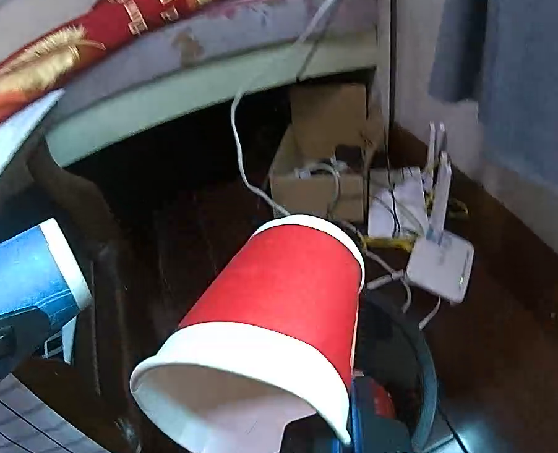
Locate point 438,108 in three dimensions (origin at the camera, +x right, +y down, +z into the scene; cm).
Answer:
(35.1, -28.3, 78.7)

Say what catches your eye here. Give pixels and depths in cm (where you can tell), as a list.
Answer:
- cardboard box (317, 161): 95.9 cm
- white router (442, 259): 64.1 cm
- blue cup (7, 283)
- red paper cup (274, 321): 9.3 cm

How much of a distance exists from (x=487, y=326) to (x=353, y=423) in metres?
0.59

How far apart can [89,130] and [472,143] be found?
2.649ft

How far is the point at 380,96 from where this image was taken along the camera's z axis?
0.93m

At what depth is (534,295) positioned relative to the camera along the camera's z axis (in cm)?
57.9

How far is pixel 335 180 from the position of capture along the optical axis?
76.9 centimetres

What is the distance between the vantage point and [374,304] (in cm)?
35.7

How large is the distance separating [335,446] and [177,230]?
886 millimetres

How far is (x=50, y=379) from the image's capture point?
329mm

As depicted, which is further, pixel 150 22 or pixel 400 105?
pixel 400 105

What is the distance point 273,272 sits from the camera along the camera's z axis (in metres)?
0.11

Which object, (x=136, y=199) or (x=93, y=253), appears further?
(x=136, y=199)

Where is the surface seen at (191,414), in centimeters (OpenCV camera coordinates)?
(-3.3, 6.4, 11.9)

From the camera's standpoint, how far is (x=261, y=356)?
83 mm

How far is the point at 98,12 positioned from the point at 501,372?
1017 millimetres

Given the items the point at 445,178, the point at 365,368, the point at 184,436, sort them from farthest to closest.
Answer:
the point at 445,178
the point at 365,368
the point at 184,436

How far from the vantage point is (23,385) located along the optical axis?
263mm
